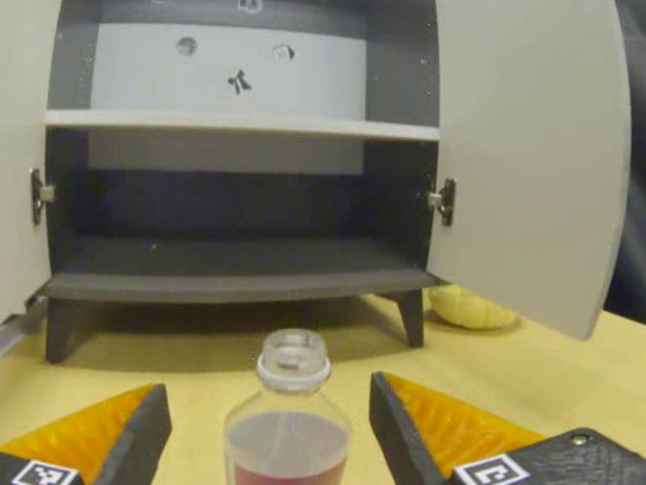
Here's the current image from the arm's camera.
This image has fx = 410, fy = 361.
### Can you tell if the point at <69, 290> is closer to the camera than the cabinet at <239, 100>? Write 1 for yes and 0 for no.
1

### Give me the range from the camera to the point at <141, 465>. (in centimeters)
10 cm or so.

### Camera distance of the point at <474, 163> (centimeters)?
Somewhere near 25 cm.

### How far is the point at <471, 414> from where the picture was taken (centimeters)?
Somewhere near 12 cm.

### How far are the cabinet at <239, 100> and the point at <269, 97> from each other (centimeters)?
I get 3 cm.

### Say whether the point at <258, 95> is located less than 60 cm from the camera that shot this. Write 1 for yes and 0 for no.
1

